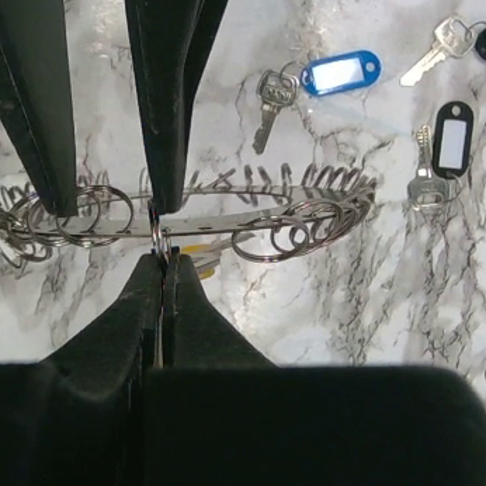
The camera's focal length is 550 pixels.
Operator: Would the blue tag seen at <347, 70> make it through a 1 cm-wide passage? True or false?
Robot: false
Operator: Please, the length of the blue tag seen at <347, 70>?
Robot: 4.9 cm, roughly.
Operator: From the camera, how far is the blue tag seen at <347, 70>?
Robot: The depth is 33.9 cm.
